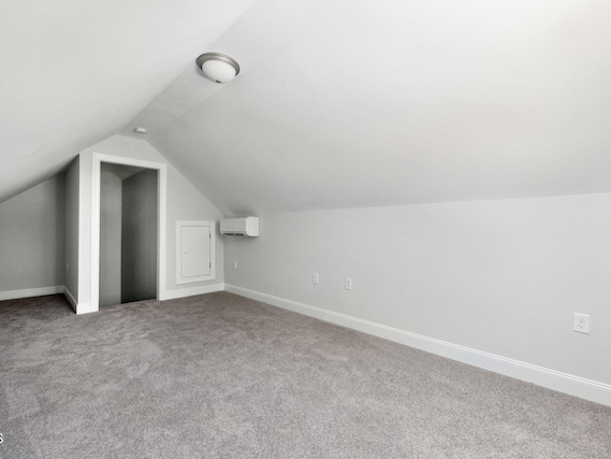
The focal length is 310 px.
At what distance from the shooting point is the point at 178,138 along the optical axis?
12.5 feet

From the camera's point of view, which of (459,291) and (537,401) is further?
(459,291)

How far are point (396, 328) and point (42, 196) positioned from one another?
5.74 metres

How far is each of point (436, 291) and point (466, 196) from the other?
839 millimetres

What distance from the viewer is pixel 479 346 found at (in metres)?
2.37

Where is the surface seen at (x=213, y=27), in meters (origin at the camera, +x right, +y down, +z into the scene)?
(-0.51, -1.11, 1.72)

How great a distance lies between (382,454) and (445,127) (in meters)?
1.87

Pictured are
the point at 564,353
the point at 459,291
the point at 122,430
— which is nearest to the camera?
the point at 122,430

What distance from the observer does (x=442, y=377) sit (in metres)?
2.19

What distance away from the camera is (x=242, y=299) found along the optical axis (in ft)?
15.2

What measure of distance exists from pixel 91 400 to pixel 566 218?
321 cm

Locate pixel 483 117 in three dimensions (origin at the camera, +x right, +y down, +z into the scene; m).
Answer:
(1.06, -0.66, 1.82)

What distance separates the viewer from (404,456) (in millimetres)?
1427

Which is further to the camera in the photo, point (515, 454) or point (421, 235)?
point (421, 235)

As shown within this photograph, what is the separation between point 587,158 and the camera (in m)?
1.75

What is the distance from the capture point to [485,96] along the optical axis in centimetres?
171

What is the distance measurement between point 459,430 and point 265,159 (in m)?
2.72

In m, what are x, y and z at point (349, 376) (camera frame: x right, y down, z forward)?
(0.32, 1.05, 2.21)

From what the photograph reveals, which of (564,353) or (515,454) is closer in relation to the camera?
(515,454)

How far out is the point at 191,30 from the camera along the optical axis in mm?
1628

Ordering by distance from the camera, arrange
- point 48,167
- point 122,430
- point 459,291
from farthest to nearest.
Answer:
1. point 48,167
2. point 459,291
3. point 122,430

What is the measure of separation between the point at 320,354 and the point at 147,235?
403cm

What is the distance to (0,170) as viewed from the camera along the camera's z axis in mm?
2359
